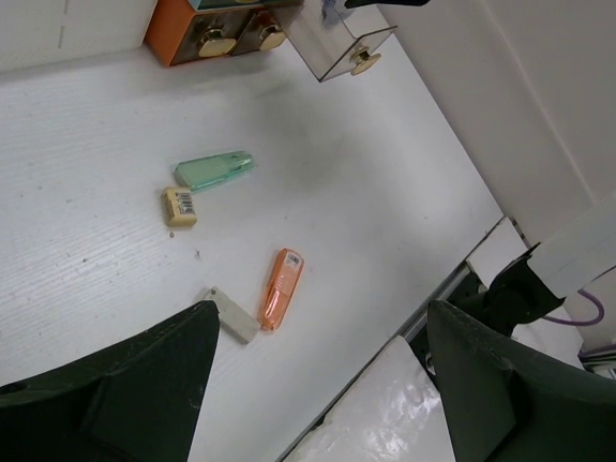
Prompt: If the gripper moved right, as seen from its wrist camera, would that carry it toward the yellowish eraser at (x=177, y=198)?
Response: no

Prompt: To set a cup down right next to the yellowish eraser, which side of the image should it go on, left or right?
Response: left

